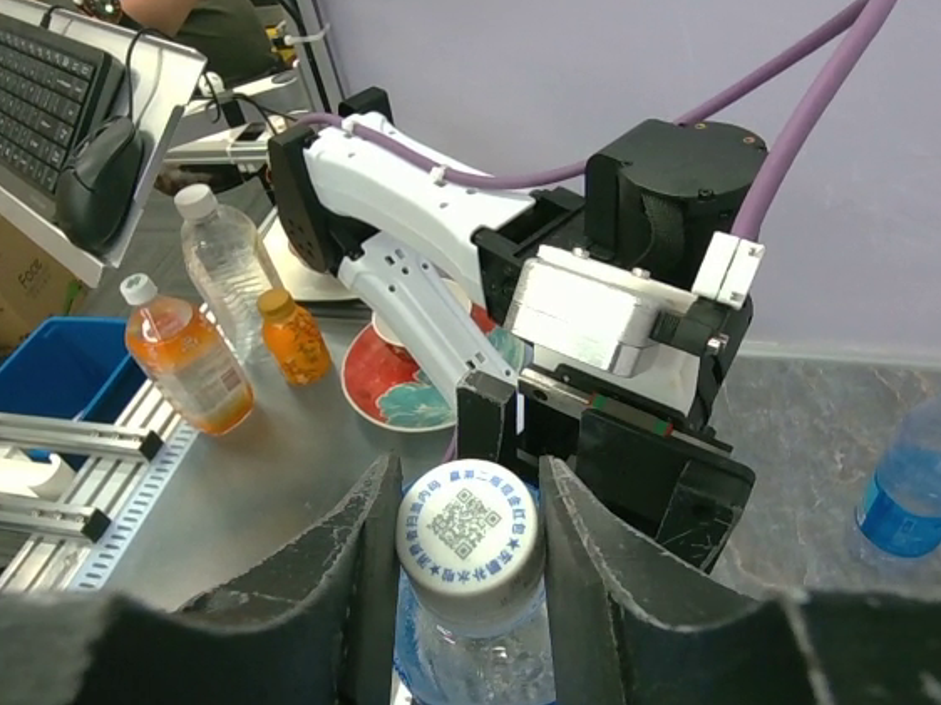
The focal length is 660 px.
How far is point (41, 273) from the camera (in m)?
2.244
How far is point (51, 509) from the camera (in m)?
0.709
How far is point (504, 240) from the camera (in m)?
0.344
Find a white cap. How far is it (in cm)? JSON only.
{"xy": [469, 526], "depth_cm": 12.5}
